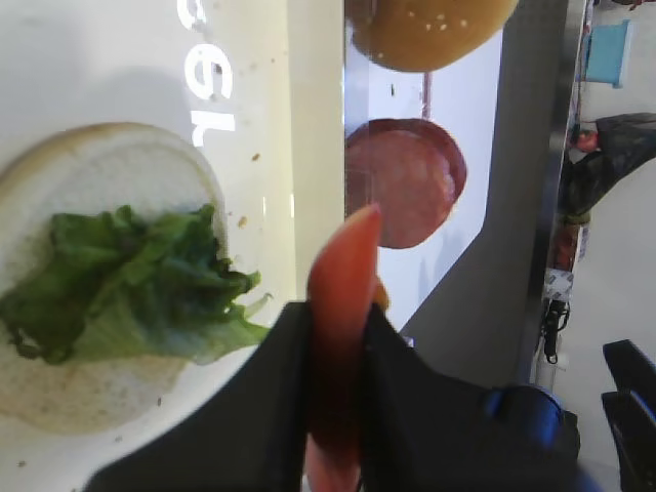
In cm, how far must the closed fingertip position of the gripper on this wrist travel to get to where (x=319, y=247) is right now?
13.1

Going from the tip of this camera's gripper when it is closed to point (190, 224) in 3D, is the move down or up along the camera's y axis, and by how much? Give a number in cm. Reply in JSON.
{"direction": "up", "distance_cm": 2.7}

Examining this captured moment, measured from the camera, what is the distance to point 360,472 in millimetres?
115

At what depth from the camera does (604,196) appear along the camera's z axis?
1467 mm

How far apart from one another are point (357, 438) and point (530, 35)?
0.975 m

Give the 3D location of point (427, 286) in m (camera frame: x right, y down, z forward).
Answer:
(0.096, 0.062, 0.487)

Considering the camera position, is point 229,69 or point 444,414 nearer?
point 444,414

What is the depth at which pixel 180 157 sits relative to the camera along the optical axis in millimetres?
157

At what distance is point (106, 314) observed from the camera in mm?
122

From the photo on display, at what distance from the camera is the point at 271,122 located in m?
0.221

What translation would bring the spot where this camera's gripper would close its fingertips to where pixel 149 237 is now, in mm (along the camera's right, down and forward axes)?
(-49, -24, 13)

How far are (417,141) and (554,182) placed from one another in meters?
1.153

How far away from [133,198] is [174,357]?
0.172ft

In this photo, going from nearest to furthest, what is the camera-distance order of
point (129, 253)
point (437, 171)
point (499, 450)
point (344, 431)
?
point (499, 450) < point (344, 431) < point (129, 253) < point (437, 171)

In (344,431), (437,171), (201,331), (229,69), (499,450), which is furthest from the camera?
(437,171)

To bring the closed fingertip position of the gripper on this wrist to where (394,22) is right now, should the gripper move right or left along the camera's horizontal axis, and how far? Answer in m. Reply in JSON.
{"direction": "right", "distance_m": 0.028}

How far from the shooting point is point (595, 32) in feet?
4.272

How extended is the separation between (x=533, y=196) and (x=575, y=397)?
86.7 centimetres

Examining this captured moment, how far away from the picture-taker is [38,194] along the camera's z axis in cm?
12.2

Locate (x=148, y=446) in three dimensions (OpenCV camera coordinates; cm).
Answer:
(-2.3, 2.8, 6.3)

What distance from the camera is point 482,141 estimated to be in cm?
59.3

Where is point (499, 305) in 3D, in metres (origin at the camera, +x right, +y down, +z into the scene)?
(0.378, 0.186, 1.118)

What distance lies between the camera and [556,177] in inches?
49.72

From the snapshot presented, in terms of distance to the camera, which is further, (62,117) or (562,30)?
(562,30)

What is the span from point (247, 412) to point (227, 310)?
110 mm

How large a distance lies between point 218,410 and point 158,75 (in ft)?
0.408
